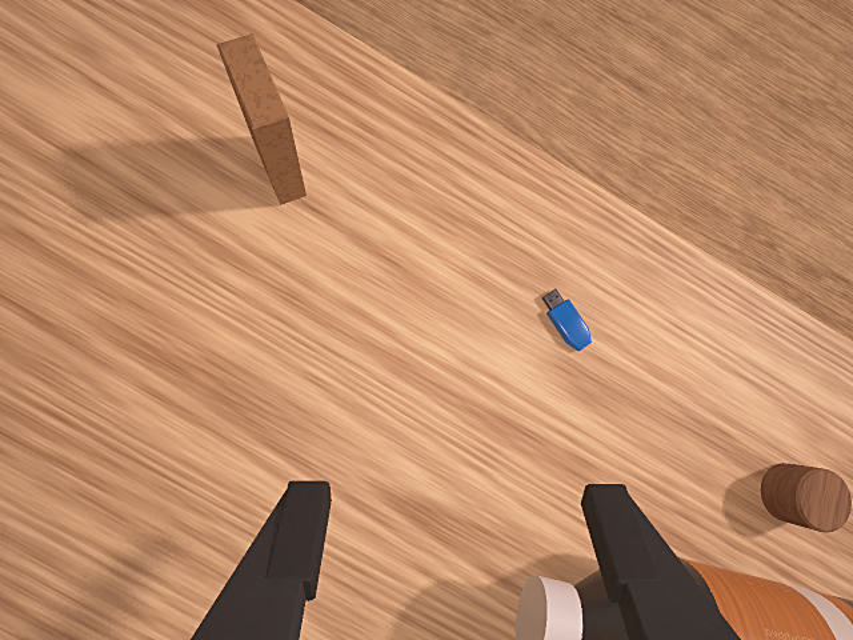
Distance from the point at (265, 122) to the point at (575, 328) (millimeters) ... 154
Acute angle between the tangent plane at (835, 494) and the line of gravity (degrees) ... 90
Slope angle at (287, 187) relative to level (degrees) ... 90
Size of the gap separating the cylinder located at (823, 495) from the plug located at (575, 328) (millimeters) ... 102
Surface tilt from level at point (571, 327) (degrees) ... 1
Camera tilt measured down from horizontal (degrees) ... 79
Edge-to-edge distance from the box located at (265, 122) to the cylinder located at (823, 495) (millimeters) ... 246
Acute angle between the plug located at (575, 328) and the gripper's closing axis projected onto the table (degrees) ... 56
